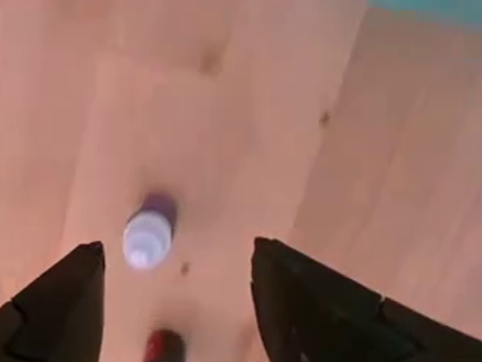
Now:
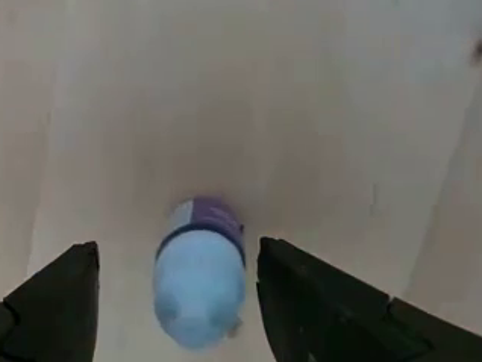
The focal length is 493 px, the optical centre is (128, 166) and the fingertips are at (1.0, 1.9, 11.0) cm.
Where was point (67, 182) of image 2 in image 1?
[89, 182]
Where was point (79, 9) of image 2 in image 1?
[103, 81]
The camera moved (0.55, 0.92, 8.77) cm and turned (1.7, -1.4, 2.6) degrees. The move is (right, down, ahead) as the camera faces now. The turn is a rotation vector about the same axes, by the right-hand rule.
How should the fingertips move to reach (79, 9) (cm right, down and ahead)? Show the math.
Same point in image 1: (103, 81)
Lens distortion: small
With the camera's turn undone = (103, 81) rotated by (-1.7, 1.4, -2.6) degrees = (112, 97)
Disparity in y = 97 − 9 = 88 px
Pixels from centre = 97 − 166 = -69 px
Depth = (focal length × move down − pixels from centre × move ahead) ÷ disparity = (493 × 0.92 − (-69) × 8.77) ÷ 88 = (453.56 − (-605.13)) ÷ 88 = 1058.69 ÷ 88 = 12.0 cm
Right of the camera = (x − centre x) × depth ÷ focal length = (79 − 128) × 12.0 ÷ 493 = -1.2 cm
Down from the camera = (y − centre y) × depth ÷ focal length = (9 − 166) × 12.0 ÷ 493 = -3.8 cm
Offset = (right, down, depth) − fingertips = (-1.2, -3.8, 12.0) − (1.0, 1.9, 11.0) = (-2.2, -5.7, 1.0) cm
Between the fingers? no
